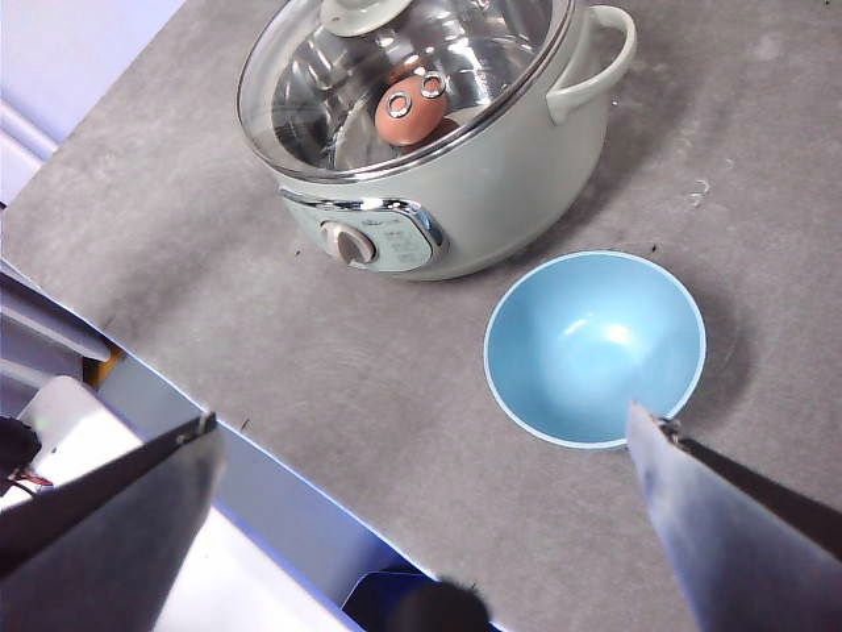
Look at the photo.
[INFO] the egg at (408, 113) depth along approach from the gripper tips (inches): 13
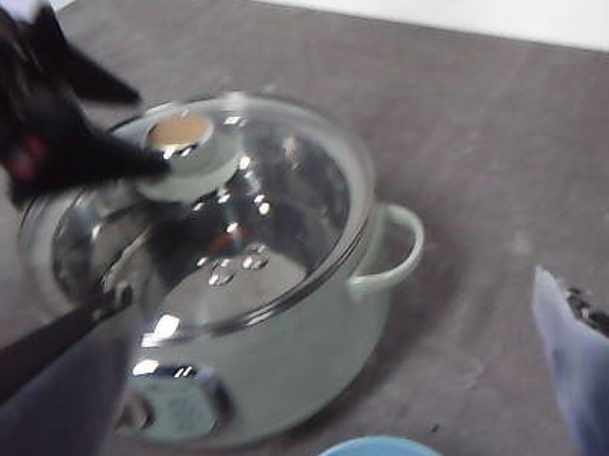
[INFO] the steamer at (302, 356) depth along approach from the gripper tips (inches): 9
